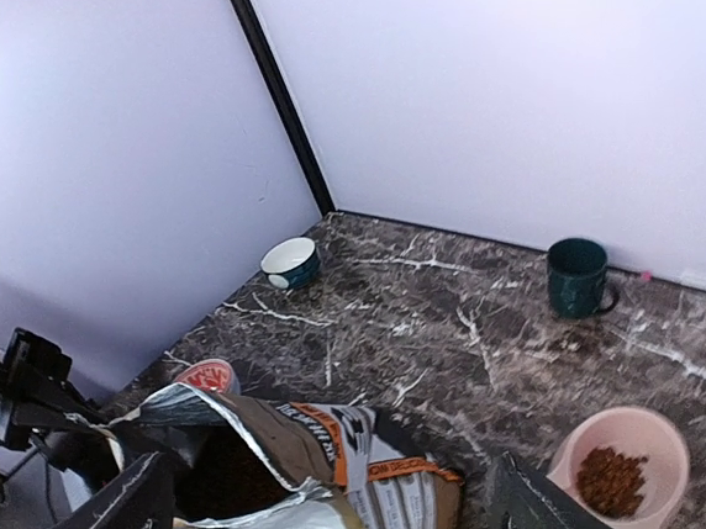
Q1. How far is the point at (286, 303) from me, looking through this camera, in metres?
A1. Approximately 0.790 metres.

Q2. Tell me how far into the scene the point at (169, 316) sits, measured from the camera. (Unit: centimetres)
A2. Approximately 83.6 centimetres.

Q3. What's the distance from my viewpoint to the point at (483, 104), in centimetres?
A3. Approximately 61.6 centimetres.

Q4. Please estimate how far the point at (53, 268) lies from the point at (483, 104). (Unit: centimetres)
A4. Approximately 79.9 centimetres.

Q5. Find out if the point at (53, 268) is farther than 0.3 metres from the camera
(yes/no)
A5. Yes.

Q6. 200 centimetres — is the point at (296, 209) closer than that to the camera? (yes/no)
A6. Yes.

